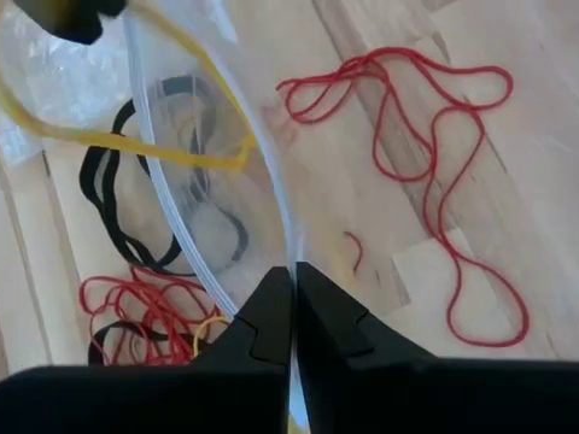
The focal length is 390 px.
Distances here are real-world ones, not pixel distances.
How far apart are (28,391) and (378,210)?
239mm

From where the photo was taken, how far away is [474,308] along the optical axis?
0.239 meters

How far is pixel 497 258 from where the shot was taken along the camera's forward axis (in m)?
0.240

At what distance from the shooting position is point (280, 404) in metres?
0.036

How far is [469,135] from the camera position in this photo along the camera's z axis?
25.1cm

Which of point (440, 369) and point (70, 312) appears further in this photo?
point (70, 312)

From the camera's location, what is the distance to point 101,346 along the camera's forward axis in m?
0.272

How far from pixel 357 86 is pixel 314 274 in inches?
8.07

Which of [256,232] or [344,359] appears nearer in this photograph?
[344,359]

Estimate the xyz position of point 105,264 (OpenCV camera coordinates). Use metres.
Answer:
(-0.143, 0.037, 0.292)

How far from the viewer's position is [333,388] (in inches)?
2.64

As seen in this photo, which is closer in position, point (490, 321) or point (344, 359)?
point (344, 359)

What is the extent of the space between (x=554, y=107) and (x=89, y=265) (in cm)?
33.2

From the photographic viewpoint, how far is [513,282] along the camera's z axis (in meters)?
0.236

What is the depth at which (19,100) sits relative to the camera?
33.0 centimetres

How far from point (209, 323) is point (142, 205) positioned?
0.103 metres

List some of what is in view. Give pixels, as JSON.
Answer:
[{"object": "clear bag", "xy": [212, 223]}, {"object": "yellow rubber band", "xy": [110, 144]}]

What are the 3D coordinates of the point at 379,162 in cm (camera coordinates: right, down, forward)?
(5.7, -3.6, 26.0)
